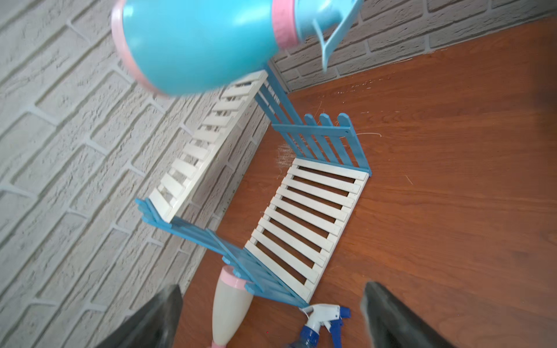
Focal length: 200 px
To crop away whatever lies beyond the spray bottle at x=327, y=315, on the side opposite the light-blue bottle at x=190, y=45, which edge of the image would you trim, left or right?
right

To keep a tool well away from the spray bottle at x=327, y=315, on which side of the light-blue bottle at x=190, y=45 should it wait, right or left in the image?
left

